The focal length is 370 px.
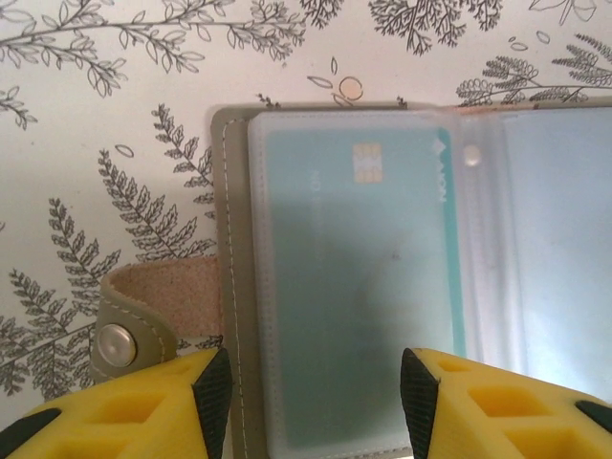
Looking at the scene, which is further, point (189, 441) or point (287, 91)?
point (287, 91)

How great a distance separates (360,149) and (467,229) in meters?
0.040

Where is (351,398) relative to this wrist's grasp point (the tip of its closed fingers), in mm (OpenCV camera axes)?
(10, 13, 10)

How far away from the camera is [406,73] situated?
0.383 ft

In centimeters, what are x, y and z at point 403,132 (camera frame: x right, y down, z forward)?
(2.8, -2.9, 11.1)

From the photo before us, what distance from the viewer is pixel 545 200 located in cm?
11.9

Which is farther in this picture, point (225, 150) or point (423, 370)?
point (225, 150)

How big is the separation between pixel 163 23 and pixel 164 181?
45mm

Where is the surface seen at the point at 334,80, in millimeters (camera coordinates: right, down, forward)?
(8, -45, 113)

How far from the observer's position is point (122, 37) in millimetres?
102

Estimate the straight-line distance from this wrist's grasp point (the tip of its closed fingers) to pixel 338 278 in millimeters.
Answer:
24

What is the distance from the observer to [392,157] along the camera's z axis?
109 millimetres

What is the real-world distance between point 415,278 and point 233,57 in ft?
0.271

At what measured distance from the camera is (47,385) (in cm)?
9.7

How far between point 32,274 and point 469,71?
14.3 centimetres

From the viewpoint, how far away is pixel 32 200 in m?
0.097

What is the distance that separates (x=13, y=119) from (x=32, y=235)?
1.23 inches

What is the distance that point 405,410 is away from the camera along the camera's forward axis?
0.091 meters

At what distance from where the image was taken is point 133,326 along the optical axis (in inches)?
3.45

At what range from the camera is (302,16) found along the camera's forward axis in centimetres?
11.2

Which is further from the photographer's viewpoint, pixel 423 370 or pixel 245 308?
pixel 245 308

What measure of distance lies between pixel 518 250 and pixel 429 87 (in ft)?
0.191

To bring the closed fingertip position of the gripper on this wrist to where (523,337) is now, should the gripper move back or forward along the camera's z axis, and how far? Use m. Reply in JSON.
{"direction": "forward", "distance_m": 0.022}

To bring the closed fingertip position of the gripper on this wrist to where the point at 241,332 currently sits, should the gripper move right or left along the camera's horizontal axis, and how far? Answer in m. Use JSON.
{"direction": "left", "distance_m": 0.021}

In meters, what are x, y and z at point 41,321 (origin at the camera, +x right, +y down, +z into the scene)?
(-0.070, 0.024, 0.097)
